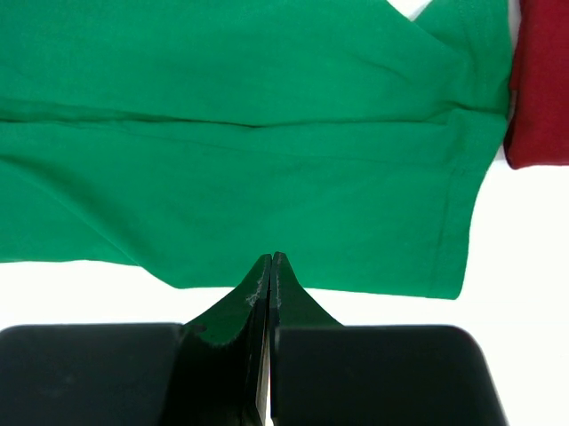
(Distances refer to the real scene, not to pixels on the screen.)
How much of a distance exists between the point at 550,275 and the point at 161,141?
0.303 metres

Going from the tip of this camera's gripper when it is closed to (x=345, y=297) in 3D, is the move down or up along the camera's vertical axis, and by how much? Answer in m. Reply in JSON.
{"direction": "down", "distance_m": 0.046}

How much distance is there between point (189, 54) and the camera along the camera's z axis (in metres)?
0.216

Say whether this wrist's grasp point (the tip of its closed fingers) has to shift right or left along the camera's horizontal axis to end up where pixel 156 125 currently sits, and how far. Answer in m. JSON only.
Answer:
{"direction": "left", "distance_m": 0.081}

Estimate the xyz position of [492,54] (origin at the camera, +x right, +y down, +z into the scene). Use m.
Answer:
(0.120, -0.094, 0.201)

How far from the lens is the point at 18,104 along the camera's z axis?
0.227m

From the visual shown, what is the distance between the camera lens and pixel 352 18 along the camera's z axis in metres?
0.202

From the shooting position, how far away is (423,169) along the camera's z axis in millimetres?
232

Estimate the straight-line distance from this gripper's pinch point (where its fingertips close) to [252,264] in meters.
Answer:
0.115

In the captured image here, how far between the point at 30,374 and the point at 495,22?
0.247 m

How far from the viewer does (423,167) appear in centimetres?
23.1

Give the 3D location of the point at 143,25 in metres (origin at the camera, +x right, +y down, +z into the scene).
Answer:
(-0.086, -0.115, 0.210)

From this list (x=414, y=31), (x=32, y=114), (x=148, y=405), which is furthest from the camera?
(x=32, y=114)

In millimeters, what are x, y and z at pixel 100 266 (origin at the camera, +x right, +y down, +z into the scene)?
(-144, 40, 271)

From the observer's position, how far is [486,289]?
0.891 feet

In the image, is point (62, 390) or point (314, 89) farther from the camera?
point (314, 89)

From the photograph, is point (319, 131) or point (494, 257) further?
point (494, 257)

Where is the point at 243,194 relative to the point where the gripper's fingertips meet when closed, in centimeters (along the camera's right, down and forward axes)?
(-2.5, -3.4, 9.5)

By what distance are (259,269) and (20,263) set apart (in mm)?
247

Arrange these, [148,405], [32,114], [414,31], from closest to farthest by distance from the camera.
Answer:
1. [148,405]
2. [414,31]
3. [32,114]

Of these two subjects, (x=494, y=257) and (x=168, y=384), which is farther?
(x=494, y=257)

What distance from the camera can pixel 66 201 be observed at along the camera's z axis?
24.6 cm

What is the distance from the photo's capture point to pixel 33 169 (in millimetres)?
238

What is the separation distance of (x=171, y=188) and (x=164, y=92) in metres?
0.063

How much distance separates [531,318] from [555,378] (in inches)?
2.78

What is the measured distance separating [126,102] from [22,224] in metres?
0.122

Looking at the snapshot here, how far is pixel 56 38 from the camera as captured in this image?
210 mm
